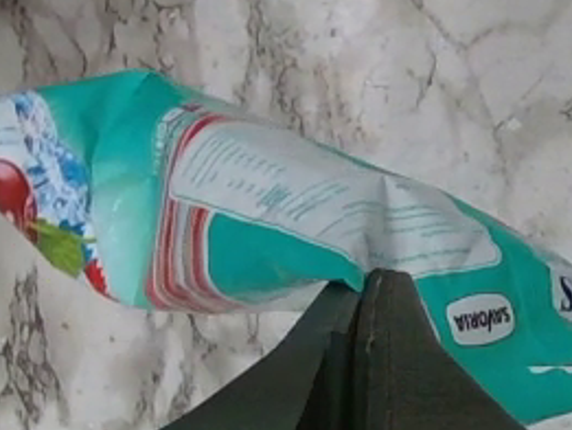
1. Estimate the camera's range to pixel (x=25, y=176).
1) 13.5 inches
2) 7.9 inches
2
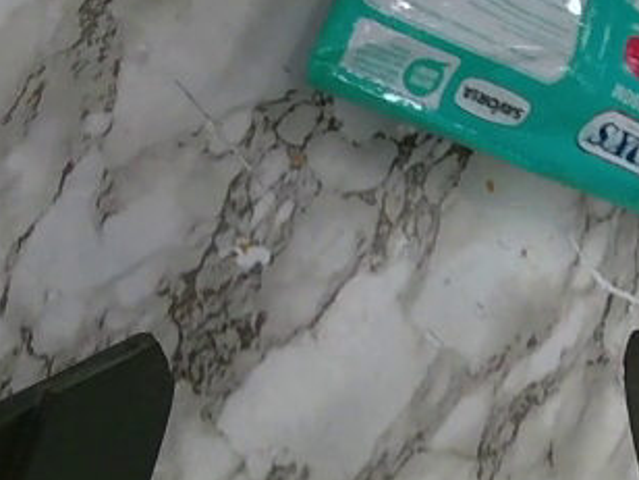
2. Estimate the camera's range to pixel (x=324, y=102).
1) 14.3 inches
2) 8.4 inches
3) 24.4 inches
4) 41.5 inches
2
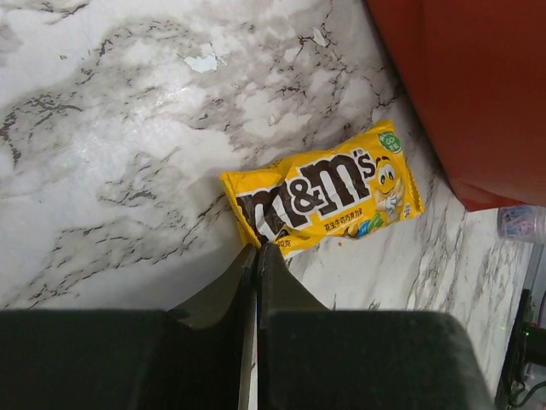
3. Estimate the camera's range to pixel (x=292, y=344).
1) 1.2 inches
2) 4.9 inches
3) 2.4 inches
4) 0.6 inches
1
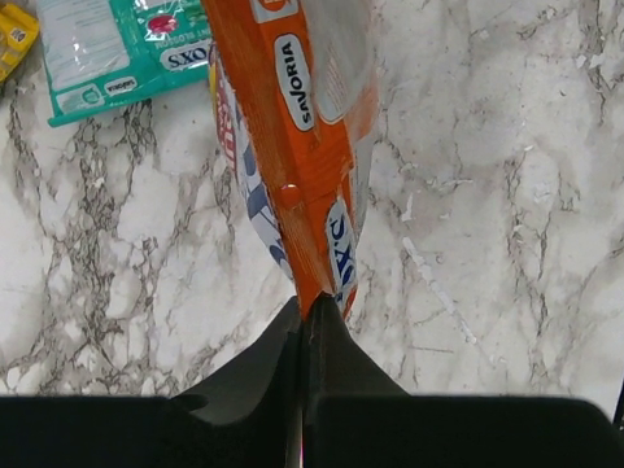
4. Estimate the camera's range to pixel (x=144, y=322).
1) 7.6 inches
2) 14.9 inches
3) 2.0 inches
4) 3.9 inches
2
